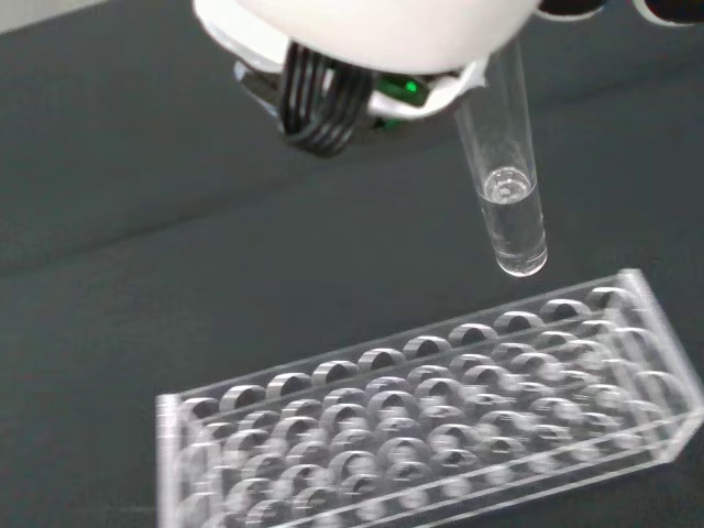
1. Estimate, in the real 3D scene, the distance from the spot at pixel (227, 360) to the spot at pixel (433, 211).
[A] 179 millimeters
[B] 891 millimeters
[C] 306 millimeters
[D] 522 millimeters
[A] 179 millimeters
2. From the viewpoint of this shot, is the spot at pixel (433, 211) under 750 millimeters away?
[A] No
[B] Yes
[B] Yes
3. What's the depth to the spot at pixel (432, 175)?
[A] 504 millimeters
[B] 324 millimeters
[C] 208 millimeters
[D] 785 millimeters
[A] 504 millimeters
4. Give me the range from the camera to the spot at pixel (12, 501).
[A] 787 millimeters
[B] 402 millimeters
[B] 402 millimeters
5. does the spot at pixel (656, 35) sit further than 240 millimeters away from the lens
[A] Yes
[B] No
[A] Yes
